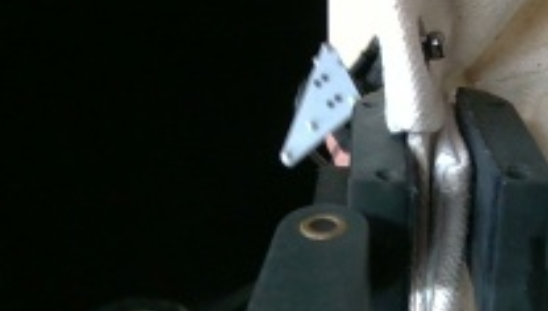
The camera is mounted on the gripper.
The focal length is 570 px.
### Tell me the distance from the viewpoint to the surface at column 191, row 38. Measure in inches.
44.2 in

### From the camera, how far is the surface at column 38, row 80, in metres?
1.087 m

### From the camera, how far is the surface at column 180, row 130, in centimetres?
118.5 cm

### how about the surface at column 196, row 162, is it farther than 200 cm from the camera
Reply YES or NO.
NO

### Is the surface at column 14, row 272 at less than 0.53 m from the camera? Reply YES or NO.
NO

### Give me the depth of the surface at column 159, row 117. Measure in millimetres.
1162 mm

